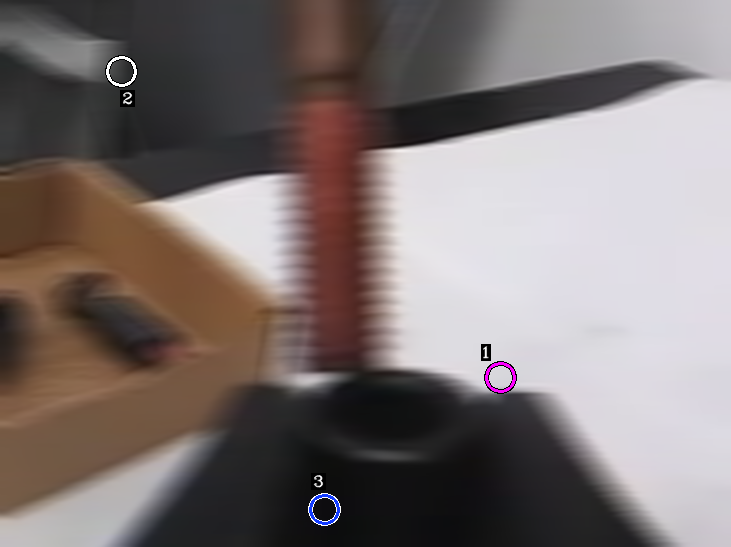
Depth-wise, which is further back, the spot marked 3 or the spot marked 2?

the spot marked 2

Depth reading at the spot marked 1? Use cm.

approx. 48.2 cm

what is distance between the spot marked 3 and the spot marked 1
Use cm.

approx. 37.9 cm

